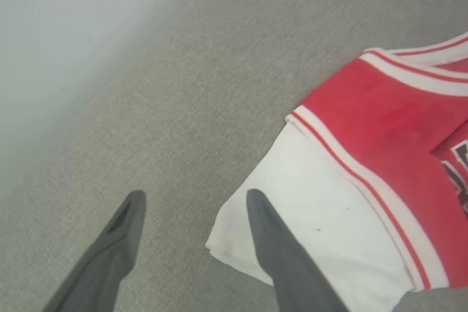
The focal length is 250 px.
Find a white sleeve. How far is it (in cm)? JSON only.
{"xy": [324, 208], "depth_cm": 19.4}
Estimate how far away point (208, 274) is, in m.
0.193
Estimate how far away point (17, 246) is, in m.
0.231
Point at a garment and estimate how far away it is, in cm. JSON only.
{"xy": [395, 174], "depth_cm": 17.9}
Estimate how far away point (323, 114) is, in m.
0.202
